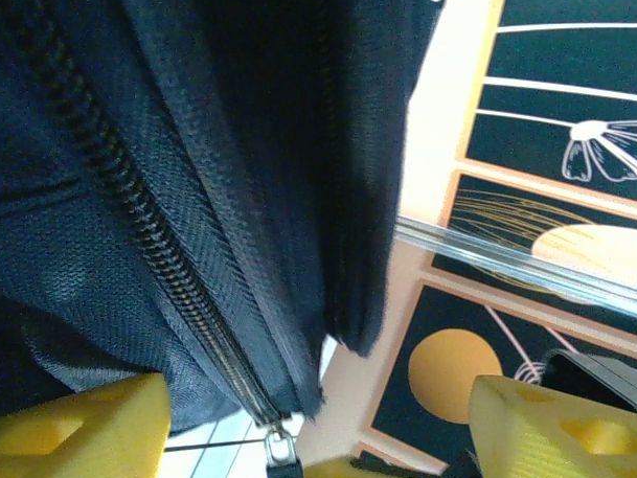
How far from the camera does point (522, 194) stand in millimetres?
678

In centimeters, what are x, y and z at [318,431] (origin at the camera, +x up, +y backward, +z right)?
(-36.6, -78.1, 0.0)

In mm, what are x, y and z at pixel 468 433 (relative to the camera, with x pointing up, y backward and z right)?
(-358, -757, 275)

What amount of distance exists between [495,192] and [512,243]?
17.3cm

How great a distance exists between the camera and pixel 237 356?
9.5cm

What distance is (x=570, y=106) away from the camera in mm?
495

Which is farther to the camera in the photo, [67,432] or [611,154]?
[611,154]

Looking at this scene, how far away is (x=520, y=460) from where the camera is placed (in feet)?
0.24

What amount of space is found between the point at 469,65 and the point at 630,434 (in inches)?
20.26

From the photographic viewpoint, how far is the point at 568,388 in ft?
0.43

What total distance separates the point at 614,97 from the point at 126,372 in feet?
1.83

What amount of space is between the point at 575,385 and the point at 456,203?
2.259ft

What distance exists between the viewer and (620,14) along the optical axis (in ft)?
1.27

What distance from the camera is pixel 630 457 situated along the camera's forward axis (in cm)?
6.1

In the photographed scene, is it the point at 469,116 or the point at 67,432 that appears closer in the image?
the point at 67,432

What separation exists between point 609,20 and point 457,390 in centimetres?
63.3

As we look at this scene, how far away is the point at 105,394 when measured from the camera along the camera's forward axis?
0.08 metres

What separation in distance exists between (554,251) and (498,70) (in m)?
0.44

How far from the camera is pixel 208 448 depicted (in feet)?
1.26

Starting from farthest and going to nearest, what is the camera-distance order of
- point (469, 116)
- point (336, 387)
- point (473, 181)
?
point (336, 387), point (473, 181), point (469, 116)

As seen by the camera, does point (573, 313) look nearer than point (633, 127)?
No

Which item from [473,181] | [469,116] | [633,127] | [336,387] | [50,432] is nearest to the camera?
[50,432]

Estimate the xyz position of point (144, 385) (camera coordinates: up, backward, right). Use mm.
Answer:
(-29, -81, -34)
